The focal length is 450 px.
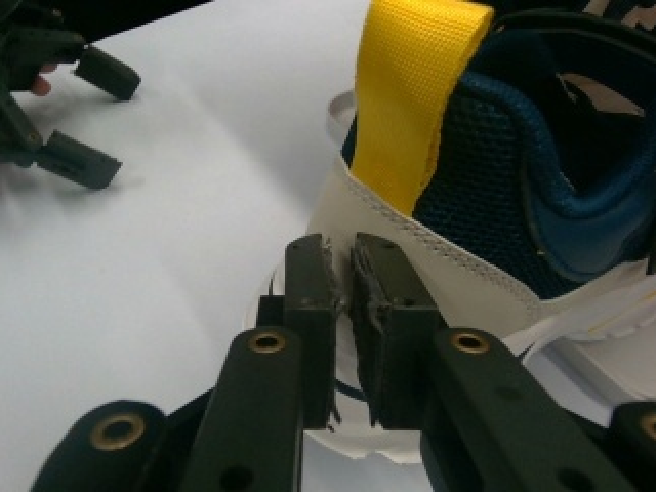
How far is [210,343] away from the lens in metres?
0.201

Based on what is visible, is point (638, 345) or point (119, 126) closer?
point (638, 345)

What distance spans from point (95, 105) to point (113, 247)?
152 millimetres

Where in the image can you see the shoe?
(523,206)

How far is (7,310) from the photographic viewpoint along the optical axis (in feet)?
0.699

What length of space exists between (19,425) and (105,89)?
0.239 meters

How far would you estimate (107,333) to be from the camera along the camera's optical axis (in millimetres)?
205

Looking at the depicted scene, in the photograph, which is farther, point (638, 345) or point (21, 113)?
point (21, 113)

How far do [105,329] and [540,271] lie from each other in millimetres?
190

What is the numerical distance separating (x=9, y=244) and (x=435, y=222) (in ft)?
0.823

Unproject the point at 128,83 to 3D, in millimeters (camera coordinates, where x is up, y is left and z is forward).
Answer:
(120, 147, 318)

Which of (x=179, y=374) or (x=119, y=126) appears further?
(x=119, y=126)

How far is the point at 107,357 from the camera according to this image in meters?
0.197

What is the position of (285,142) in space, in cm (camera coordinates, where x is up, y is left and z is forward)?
(6.8, 2.8, 29.0)

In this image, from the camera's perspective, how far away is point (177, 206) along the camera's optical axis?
0.257 m

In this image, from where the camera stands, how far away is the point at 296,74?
0.343 meters

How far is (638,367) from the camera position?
186mm

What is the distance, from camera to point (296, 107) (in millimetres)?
315
